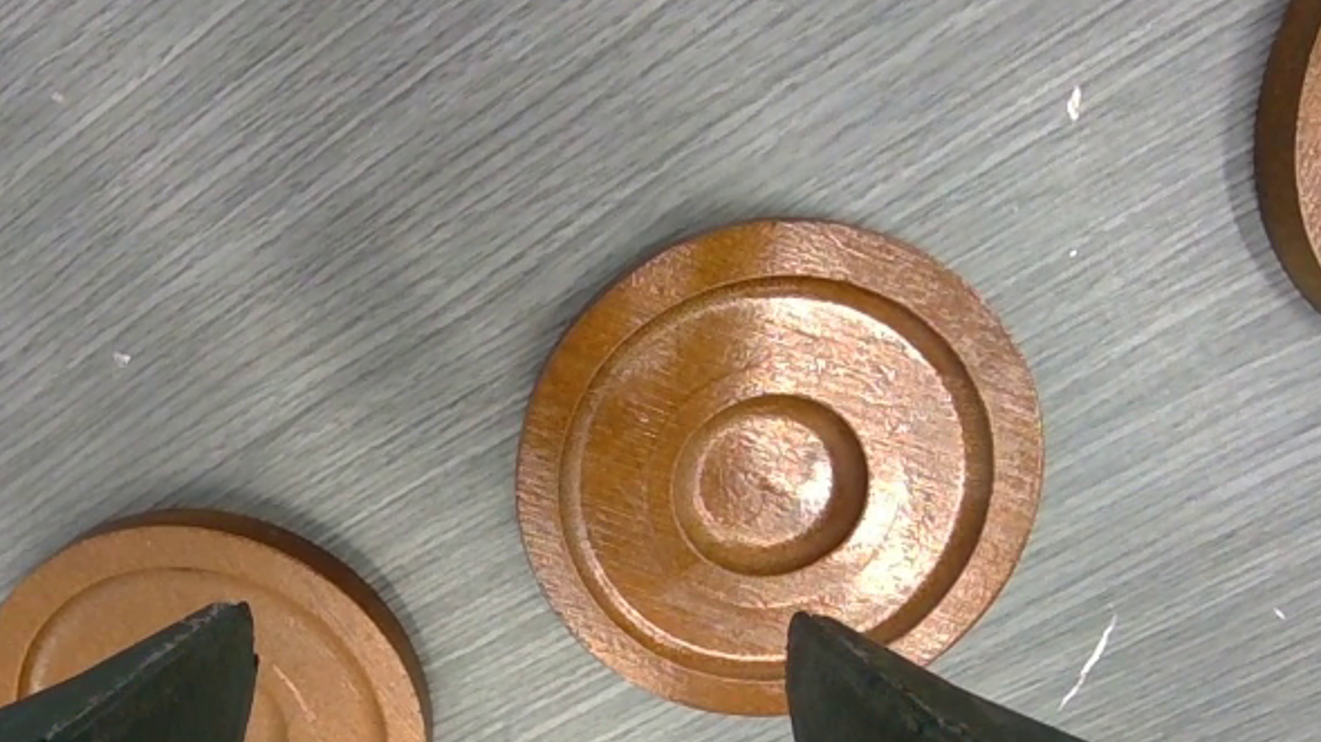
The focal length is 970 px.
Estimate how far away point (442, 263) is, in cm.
20.2
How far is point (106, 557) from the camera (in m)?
0.217
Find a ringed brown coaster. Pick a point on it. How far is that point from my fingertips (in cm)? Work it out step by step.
Where the fingertips would meet: pixel (516, 627), depth ~ 14.9 cm
Ringed brown coaster: pixel (781, 438), depth ~ 20.6 cm
Forward = object depth - fingertip depth = 20.6 - 14.9 = 5.7 cm
Right of the fingertips ~ 5.5 cm
Down from the fingertips ~ -3.3 cm
Total distance = sqrt(forward**2 + right**2 + down**2) = sqrt(5.7**2 + 5.5**2 + (-3.3)**2) = 8.6 cm
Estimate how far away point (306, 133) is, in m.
0.195
